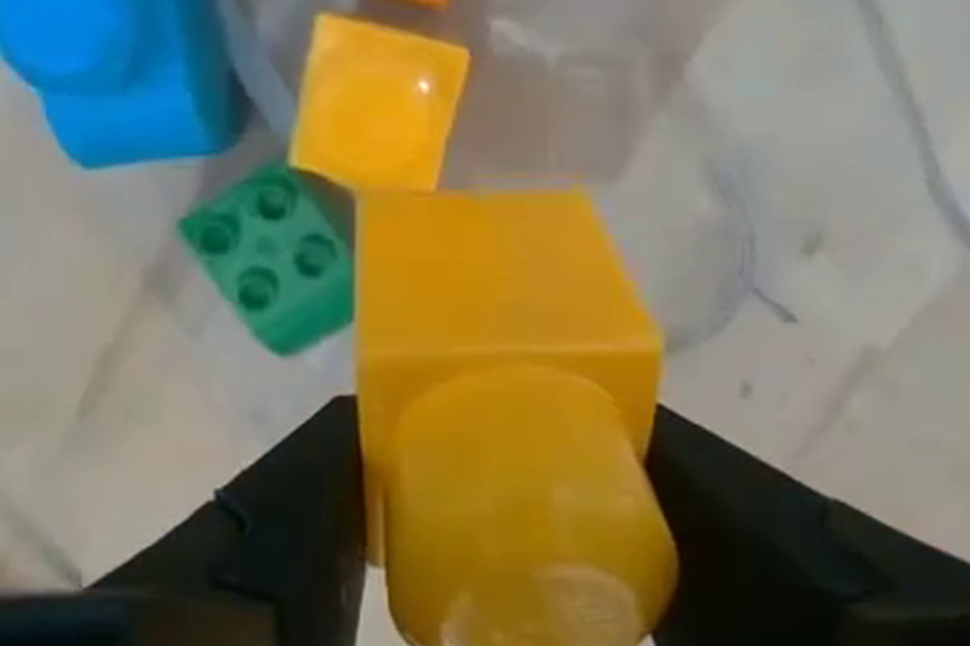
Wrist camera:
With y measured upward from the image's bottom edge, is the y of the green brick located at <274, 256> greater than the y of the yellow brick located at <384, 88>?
no
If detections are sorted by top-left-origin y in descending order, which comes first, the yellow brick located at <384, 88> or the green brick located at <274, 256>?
the green brick
